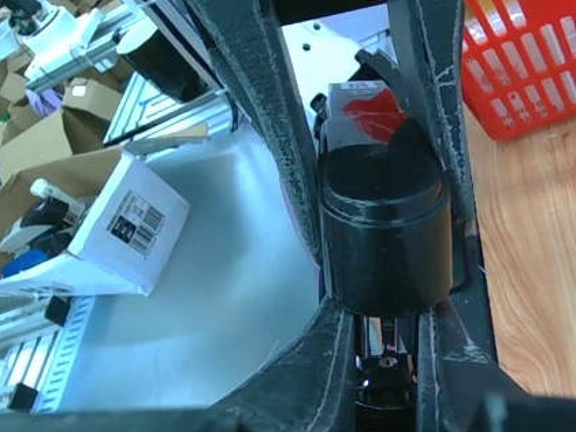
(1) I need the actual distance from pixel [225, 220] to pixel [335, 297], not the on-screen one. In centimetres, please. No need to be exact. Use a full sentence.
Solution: The distance from pixel [225, 220] to pixel [335, 297] is 57 cm.
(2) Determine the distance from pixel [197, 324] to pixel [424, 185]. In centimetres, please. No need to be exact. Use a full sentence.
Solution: From pixel [197, 324] to pixel [424, 185] it is 52 cm.
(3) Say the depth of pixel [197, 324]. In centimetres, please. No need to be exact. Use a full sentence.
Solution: Seen from the camera, pixel [197, 324] lies at a depth of 60 cm.
